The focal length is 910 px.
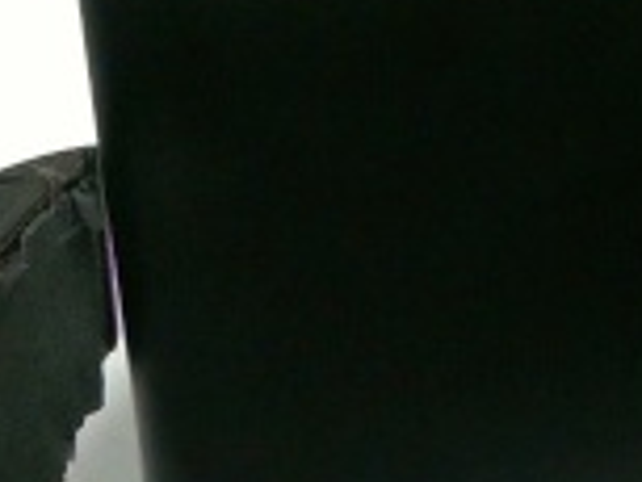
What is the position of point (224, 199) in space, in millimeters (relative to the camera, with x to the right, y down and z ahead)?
(-9, -4, 90)

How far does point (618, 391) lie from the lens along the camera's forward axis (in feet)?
0.379

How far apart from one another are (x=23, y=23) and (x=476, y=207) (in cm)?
22.9

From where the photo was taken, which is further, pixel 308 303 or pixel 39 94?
pixel 39 94

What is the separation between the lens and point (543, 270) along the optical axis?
9.8cm

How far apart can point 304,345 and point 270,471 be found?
0.020 meters

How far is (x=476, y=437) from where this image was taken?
0.115 m

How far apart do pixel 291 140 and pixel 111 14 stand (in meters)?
0.020

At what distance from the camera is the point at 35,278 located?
0.086 meters

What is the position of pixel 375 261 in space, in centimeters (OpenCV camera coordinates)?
(0.6, 0.2, 9.5)

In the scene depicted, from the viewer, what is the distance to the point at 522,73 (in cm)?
8.6

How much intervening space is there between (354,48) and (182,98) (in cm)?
1.6

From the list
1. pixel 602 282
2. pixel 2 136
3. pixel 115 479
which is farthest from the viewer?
pixel 2 136

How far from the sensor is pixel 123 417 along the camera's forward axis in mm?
212

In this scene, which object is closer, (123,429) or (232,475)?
(232,475)

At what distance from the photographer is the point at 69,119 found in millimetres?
261

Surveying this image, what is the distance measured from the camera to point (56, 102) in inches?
10.45

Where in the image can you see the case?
(480, 127)
